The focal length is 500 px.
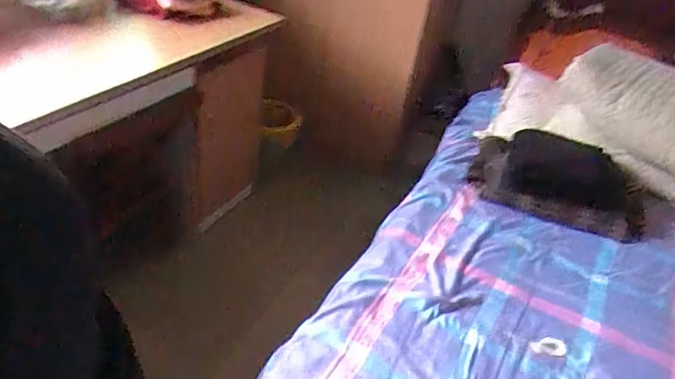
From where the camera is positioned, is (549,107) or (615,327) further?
(549,107)

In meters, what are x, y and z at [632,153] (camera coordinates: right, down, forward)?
(0.864, -0.104, 1.453)

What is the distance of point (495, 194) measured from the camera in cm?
143.1

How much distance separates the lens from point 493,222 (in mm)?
1344

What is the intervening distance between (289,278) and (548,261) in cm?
78.6

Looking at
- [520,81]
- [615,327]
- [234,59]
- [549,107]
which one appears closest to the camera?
[615,327]

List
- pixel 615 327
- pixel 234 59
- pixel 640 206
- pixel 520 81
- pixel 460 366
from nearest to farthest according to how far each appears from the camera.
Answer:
pixel 460 366 < pixel 615 327 < pixel 234 59 < pixel 640 206 < pixel 520 81

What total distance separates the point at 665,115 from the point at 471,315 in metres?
0.882

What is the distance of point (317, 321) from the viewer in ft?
3.383

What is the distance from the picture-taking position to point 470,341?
103.5cm

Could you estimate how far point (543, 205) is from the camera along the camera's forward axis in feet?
4.627

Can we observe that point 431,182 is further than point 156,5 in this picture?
Yes

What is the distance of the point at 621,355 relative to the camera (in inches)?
41.15

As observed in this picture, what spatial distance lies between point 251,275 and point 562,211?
96.5 centimetres

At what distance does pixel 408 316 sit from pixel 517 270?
0.338 meters

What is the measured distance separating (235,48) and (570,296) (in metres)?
0.987

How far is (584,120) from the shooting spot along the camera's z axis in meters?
1.486

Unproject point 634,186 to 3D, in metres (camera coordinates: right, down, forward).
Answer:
(0.862, -0.007, 1.442)

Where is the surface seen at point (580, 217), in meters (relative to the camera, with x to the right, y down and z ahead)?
(0.680, 0.077, 1.390)

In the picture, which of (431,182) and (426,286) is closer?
(426,286)

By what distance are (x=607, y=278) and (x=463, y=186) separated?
1.481 ft

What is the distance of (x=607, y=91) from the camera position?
143.4 cm

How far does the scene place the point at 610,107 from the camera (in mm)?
1447
